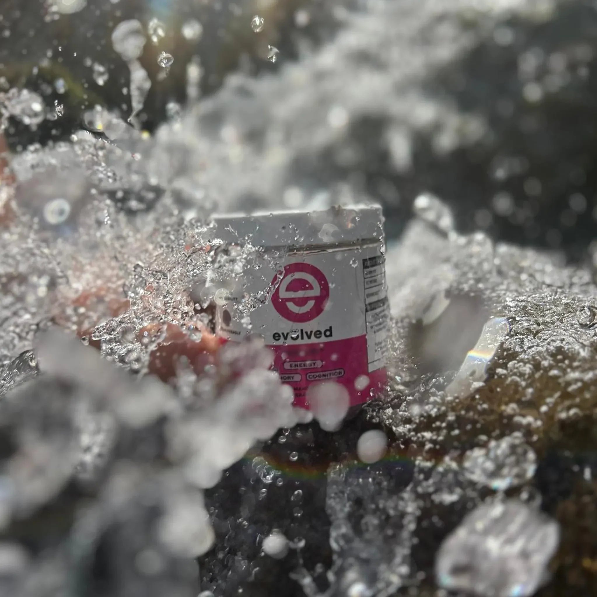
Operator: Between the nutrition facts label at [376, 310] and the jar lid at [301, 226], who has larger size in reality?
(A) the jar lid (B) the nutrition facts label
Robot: (A) the jar lid
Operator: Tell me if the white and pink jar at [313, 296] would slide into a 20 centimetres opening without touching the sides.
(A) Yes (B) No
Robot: (A) Yes
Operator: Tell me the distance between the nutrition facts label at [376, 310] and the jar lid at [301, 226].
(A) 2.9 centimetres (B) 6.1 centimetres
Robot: (B) 6.1 centimetres
